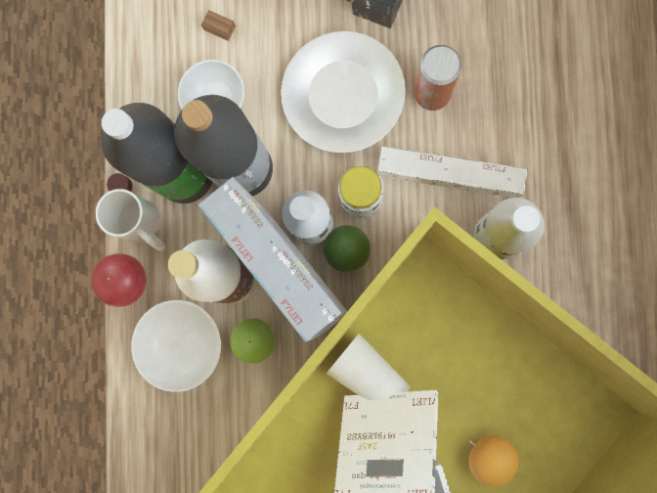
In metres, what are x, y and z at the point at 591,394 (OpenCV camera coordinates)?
(0.364, 0.205, 1.065)

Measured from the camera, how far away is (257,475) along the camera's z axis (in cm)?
107.9

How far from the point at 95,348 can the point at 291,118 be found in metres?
1.174

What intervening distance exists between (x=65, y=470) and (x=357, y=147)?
4.528ft

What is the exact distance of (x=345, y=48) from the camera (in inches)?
44.03

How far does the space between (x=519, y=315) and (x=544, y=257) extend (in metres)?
0.091

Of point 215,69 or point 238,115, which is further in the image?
point 215,69

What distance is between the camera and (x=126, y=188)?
43.58 inches

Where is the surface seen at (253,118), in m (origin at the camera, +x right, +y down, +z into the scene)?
(-0.111, -0.189, 1.128)

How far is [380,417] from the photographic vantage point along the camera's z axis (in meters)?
1.007

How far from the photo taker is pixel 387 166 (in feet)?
3.518

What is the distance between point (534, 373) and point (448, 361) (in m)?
0.119

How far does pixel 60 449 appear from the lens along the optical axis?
2.006 meters

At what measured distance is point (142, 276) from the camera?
107.0 cm

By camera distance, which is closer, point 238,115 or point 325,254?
point 238,115

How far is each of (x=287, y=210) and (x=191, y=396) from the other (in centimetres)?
32.6

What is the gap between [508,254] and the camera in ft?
3.212

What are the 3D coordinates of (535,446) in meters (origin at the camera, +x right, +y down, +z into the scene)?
(0.286, 0.276, 1.063)

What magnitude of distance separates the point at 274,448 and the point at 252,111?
49.1 centimetres

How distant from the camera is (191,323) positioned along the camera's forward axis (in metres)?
1.102
